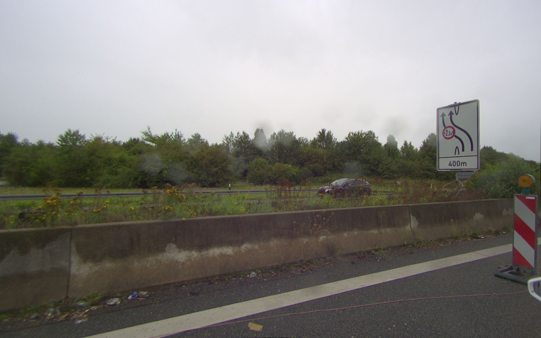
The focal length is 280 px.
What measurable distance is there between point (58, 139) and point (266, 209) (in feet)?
136

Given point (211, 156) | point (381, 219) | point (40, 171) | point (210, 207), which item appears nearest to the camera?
point (210, 207)

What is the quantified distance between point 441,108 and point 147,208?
30.2 feet

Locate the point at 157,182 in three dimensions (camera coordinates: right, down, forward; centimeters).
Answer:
(-1341, 127, 3241)

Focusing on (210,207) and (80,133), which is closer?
(210,207)

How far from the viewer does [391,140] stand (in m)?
65.6

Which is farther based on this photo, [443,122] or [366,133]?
[366,133]

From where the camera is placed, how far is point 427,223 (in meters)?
6.23

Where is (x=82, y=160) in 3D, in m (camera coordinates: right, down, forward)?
(-25.02, -1.31, 36.45)

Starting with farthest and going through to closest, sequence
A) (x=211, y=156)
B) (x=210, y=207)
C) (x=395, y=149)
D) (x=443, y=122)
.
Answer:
(x=395, y=149) → (x=211, y=156) → (x=443, y=122) → (x=210, y=207)

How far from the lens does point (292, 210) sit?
4651mm

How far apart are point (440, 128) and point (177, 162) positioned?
3005 centimetres

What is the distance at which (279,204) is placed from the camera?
211 inches

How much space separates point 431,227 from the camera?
6248 mm

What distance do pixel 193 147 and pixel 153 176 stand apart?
282 inches

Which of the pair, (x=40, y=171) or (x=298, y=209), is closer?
(x=298, y=209)

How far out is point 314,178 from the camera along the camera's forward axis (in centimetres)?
6115

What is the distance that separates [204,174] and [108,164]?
498 inches

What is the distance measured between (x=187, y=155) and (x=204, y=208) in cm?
3179

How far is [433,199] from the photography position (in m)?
6.81

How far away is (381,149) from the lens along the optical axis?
2591 inches

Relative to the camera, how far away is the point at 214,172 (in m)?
36.3

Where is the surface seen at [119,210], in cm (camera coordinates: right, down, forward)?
(-252, 63, 456)
